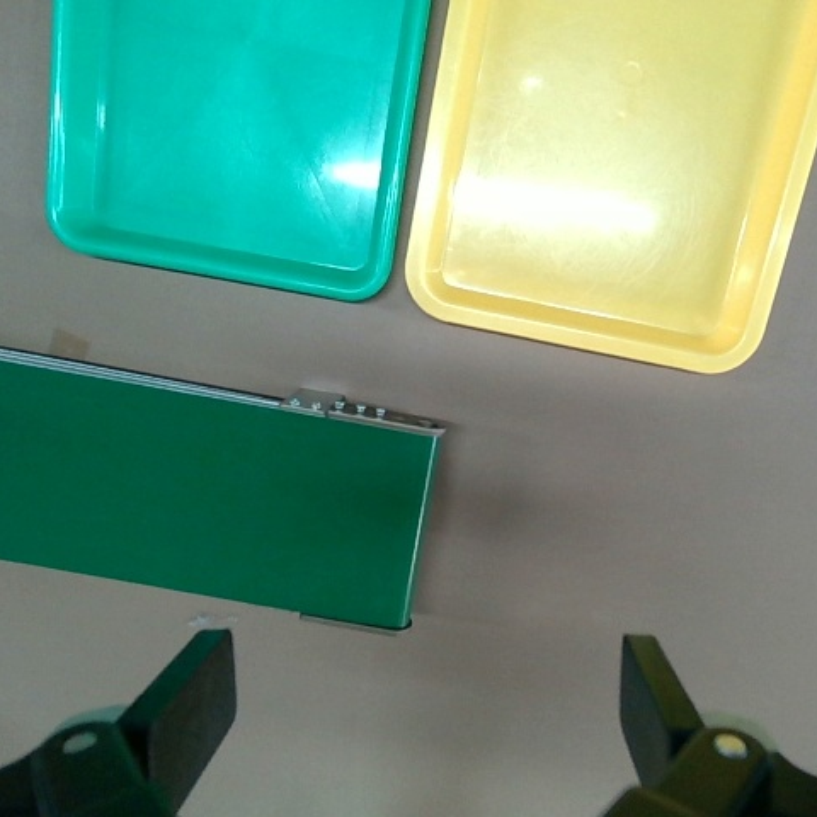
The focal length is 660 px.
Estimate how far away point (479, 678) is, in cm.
57.2
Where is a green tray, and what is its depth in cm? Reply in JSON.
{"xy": [228, 135], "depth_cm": 48.0}
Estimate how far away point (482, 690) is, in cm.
57.5
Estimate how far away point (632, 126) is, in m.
0.473
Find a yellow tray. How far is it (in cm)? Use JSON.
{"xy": [622, 145], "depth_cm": 47.6}
